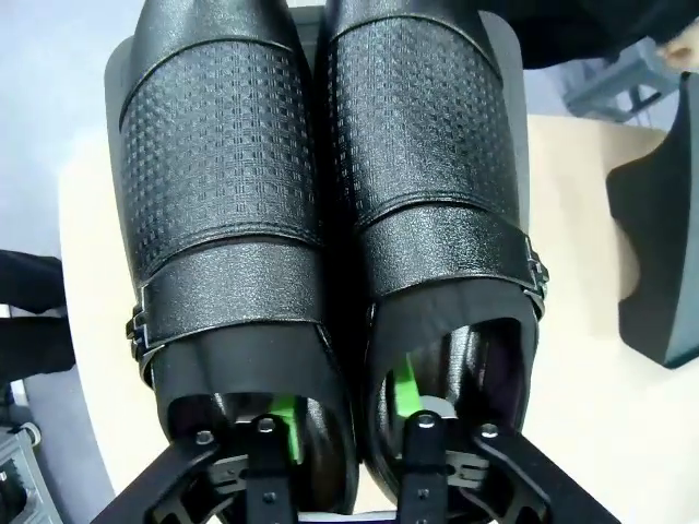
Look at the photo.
Operator: Give me the range from the camera to point [93, 337].
Robot: roughly 26.1 centimetres
Operator: Give me the range from the camera to point [43, 137].
Robot: roughly 102.1 centimetres
Operator: Give me the range from the camera to point [511, 200].
Robot: roughly 12.5 centimetres
